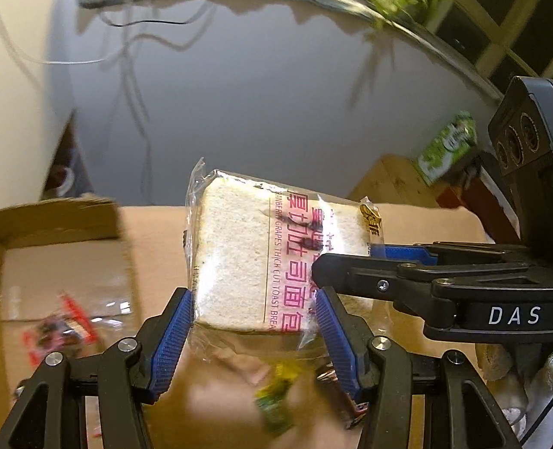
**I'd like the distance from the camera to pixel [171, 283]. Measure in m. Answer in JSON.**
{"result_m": 0.22}

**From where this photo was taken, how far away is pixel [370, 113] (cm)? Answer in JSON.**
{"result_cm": 68}

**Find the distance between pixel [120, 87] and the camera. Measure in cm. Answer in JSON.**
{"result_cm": 44}

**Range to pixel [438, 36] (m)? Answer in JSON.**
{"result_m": 1.09}

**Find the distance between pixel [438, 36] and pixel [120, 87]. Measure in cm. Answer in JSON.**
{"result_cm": 172}

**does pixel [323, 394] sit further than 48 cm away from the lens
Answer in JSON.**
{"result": false}

